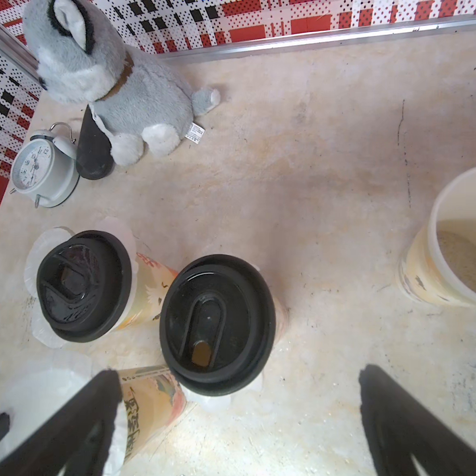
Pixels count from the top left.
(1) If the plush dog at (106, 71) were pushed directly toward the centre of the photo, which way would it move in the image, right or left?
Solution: right
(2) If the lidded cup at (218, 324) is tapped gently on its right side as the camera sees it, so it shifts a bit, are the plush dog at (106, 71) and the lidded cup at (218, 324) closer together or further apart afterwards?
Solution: closer together
